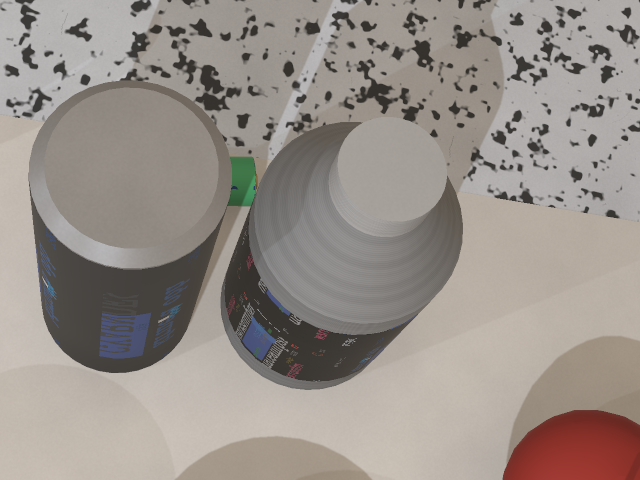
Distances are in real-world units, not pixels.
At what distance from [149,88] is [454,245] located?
102mm

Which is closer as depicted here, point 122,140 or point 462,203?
point 122,140

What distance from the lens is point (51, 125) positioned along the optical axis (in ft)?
1.087

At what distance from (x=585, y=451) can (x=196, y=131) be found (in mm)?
172

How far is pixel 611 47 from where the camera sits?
0.526 m

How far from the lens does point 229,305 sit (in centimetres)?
43.9

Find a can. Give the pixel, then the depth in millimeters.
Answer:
(125,220), 325 millimeters

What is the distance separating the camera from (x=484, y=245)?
0.488m

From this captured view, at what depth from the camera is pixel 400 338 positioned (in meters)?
0.470

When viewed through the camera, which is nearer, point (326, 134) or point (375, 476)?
point (326, 134)

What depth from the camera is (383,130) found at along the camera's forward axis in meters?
0.342

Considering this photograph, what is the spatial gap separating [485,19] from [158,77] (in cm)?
13.7

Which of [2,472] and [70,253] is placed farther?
[2,472]

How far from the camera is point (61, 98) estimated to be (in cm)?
47.6

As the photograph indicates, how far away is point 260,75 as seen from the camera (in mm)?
494

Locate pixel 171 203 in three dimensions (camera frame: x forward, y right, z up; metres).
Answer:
(0.329, -0.038, 0.009)

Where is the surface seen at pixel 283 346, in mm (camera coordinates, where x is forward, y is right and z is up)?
(412, -12, -34)

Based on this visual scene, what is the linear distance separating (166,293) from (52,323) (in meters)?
0.079
